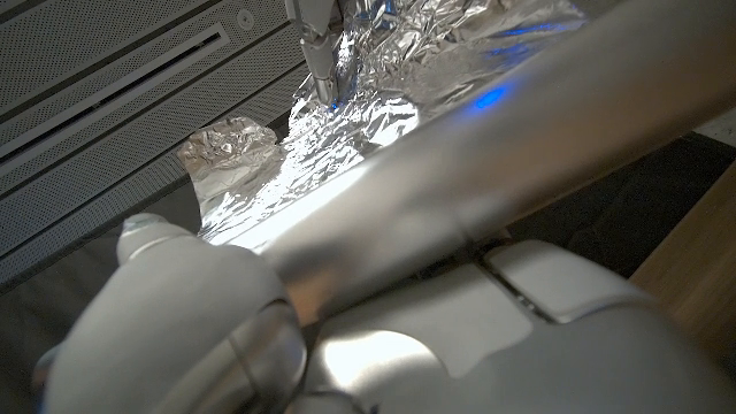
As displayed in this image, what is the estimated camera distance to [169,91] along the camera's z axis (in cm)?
121.1

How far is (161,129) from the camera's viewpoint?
128.4 centimetres

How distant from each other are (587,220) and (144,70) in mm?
1644

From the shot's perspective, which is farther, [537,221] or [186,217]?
[186,217]

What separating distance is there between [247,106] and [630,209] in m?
1.52

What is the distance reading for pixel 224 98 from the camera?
4.398 feet

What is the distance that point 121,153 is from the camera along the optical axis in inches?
49.50

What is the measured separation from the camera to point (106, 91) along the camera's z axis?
1.10 m

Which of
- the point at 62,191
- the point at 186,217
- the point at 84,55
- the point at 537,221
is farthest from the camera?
the point at 62,191

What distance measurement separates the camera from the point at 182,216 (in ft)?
2.19

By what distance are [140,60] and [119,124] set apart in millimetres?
305

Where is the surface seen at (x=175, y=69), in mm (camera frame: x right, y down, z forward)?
(-855, -606, 1170)

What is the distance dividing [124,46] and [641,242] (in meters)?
1.75

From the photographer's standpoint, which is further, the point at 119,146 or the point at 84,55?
the point at 119,146

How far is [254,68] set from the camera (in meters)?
1.33

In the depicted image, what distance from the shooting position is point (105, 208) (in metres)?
1.24

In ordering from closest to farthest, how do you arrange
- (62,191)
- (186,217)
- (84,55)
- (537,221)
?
(537,221) < (186,217) < (84,55) < (62,191)

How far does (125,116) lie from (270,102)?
64.6 centimetres

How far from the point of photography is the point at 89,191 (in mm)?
1278

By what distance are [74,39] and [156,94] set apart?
278mm

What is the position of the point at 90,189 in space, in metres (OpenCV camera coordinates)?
(-1.355, -0.113, 1.275)

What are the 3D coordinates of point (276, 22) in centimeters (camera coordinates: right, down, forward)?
(-42.0, -85.9, 125.1)

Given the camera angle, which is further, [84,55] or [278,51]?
[278,51]
